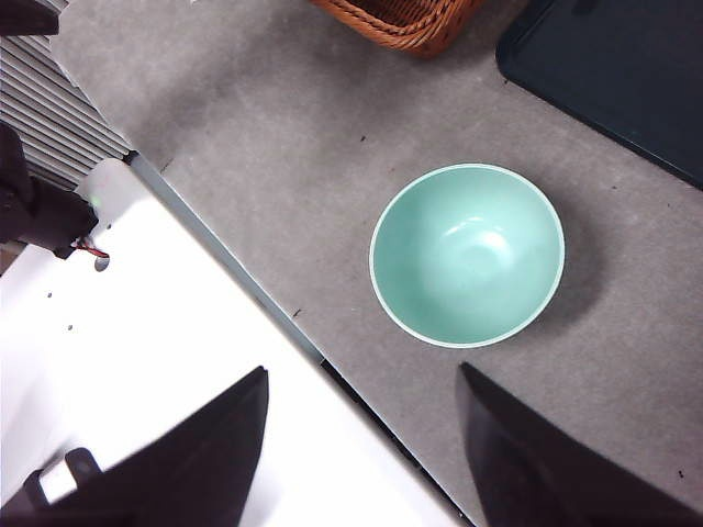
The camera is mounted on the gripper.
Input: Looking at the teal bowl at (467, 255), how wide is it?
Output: I'd put it at 12.2 cm.
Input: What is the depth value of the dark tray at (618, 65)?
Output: 35.8 cm from the camera.
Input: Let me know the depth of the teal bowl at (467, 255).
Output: The camera is 36.1 cm from the teal bowl at (467, 255).
